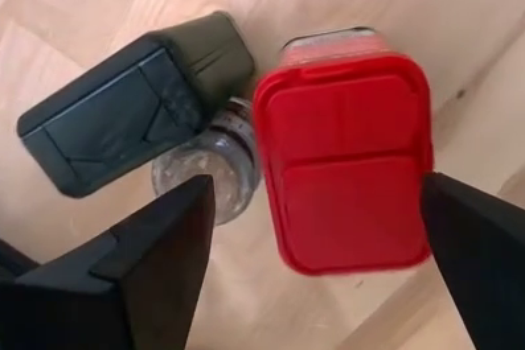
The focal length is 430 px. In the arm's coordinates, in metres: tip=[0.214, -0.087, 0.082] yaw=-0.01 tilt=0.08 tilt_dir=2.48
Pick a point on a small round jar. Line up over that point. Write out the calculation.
Small round jar: pixel (216, 164)
Spot straight below the gripper: (310, 178)
Offset right in the picture ~ -0.033 m
Offset up in the picture ~ -0.008 m, ignoring height (the point only appears above the landing spot because of the viewpoint)
Picture right, in the arm's axes = (cos(yaw), sin(yaw)) = (cos(-0.01), sin(-0.01)) = (1.000, -0.010)
Picture up, in the arm's axes = (-sin(yaw), cos(yaw)) = (0.010, 1.000)
Move = offset right * picture right + offset up * picture up = -0.033 * (1.000, -0.010) + (-0.008) * (0.010, 1.000) = (-0.033, -0.008) m
Goal = tip + move = (0.214, -0.087) + (-0.033, -0.008) = (0.181, -0.095) m
Distance to move = sqrt((-0.033)**2 + (-0.008)**2) = 0.034 m
Lined up already (within 0.02 m)? 0.034 >= 0.02, so no
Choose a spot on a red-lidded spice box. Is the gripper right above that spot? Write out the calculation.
Red-lidded spice box: pixel (345, 164)
Spot straight below the gripper: (310, 178)
Offset right in the picture ~ 0.009 m
Offset up in the picture ~ 0.004 m
Picture right, in the arm's axes = (cos(yaw), sin(yaw)) = (cos(-0.01), sin(-0.01)) = (1.000, -0.010)
Picture up, in the arm's axes = (-sin(yaw), cos(yaw)) = (0.010, 1.000)
Move = offset right * picture right + offset up * picture up = 0.009 * (1.000, -0.010) + 0.004 * (0.010, 1.000) = (0.009, 0.004) m
Goal = tip + move = (0.214, -0.087) + (0.009, 0.004) = (0.223, -0.083) m
Distance to move = sqrt(0.009**2 + 0.004**2) = 0.010 m
Lined up (within 0.02 m)? 0.010 < 0.02, so yes
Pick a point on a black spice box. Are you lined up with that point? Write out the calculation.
Black spice box: pixel (131, 116)
Spot straight below the gripper: (310, 178)
Offset right in the picture ~ -0.050 m
Offset up in the picture ~ 0.016 m
Picture right, in the arm's axes = (cos(yaw), sin(yaw)) = (cos(-0.01), sin(-0.01)) = (1.000, -0.010)
Picture up, in the arm's axes = (-sin(yaw), cos(yaw)) = (0.010, 1.000)
Move = offset right * picture right + offset up * picture up = -0.050 * (1.000, -0.010) + 0.016 * (0.010, 1.000) = (-0.050, 0.017) m
Goal = tip + move = (0.214, -0.087) + (-0.050, 0.017) = (0.164, -0.070) m
Distance to move = sqrt((-0.050)**2 + 0.017**2) = 0.053 m
Lined up (within 0.02 m)? 0.053 >= 0.02, so no
